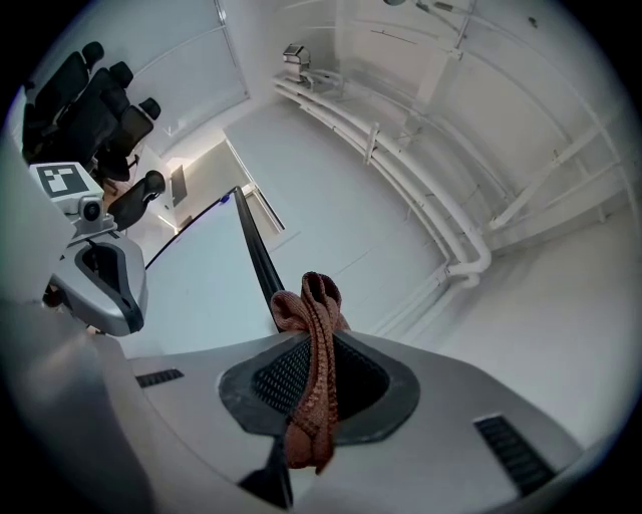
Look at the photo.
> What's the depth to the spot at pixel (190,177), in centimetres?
Around 179.8 centimetres
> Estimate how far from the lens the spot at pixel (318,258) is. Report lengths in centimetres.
Around 125.7 centimetres
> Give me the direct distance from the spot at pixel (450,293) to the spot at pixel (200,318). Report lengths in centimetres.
Around 161.5 centimetres
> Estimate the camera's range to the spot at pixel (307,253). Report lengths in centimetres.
Around 127.0 centimetres
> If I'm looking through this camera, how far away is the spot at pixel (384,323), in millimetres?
Around 1076 millimetres
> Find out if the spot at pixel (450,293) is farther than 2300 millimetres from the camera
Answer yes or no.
No
